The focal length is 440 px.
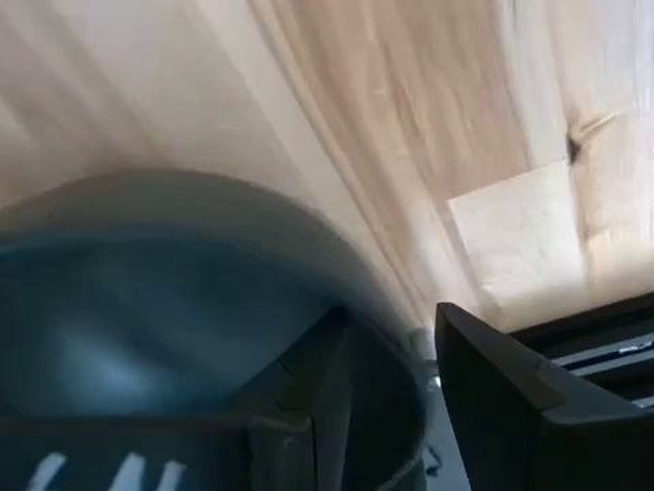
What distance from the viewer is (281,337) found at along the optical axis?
0.174 meters

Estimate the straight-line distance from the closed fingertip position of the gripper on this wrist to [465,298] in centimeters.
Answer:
9.8

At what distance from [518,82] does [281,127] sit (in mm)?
77

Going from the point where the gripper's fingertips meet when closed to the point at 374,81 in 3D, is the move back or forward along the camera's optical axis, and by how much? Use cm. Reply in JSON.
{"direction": "forward", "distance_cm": 2.9}

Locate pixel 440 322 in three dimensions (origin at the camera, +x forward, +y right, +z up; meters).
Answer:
(0.100, 0.026, -0.018)

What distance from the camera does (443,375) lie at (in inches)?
3.77

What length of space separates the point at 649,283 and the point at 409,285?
107 millimetres

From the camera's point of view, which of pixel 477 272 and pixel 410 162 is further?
pixel 477 272

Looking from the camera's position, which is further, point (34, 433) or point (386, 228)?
point (386, 228)

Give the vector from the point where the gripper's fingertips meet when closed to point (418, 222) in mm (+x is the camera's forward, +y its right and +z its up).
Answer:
(62, 18, 28)

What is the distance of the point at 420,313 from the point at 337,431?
0.131 meters

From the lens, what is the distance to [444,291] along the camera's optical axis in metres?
0.193

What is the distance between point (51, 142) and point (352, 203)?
10.5cm

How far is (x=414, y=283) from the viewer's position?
19.0 cm

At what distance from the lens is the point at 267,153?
154 mm

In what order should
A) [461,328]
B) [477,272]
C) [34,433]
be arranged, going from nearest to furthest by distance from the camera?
1. [34,433]
2. [461,328]
3. [477,272]

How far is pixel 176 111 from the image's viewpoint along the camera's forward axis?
146 mm

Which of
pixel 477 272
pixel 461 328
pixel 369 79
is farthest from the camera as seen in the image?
pixel 477 272

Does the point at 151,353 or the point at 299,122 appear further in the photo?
the point at 151,353

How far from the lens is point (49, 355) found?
0.154 meters

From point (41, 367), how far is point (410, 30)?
0.525 feet

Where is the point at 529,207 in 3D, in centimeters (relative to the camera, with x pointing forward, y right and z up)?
(16.5, 7.8, 1.4)

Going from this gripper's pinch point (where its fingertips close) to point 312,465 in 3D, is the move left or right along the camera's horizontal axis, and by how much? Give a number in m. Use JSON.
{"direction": "left", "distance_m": 0.020}

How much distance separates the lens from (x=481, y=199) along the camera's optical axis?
16.3 centimetres

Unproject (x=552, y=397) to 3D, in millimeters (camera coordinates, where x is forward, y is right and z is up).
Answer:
(60, 32, -21)

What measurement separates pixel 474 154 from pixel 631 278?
10.1 centimetres

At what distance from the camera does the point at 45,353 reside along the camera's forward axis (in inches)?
6.04
